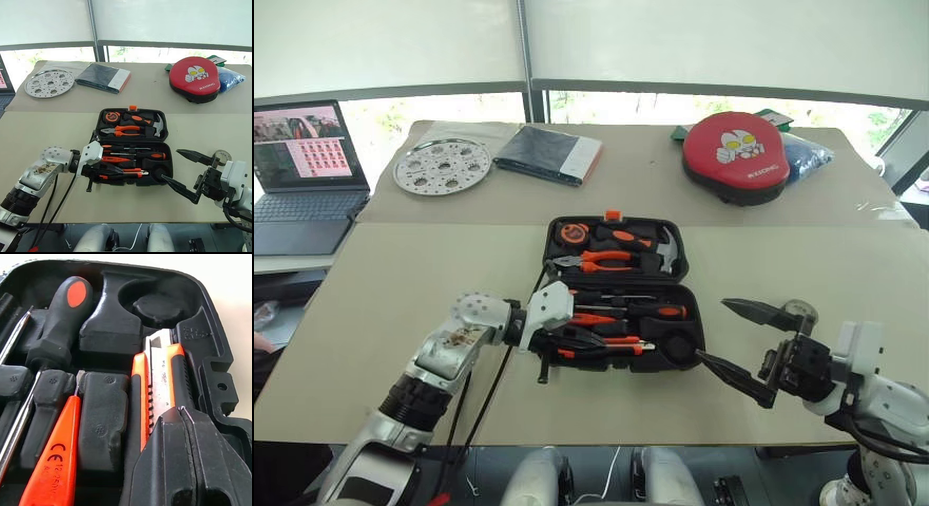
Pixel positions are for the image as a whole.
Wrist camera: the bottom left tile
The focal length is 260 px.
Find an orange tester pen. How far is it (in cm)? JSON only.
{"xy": [49, 486], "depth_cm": 9.1}
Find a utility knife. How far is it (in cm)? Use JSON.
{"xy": [161, 376], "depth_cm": 13.6}
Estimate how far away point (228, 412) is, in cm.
11.8
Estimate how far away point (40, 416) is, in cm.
11.2
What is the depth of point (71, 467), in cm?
9.8
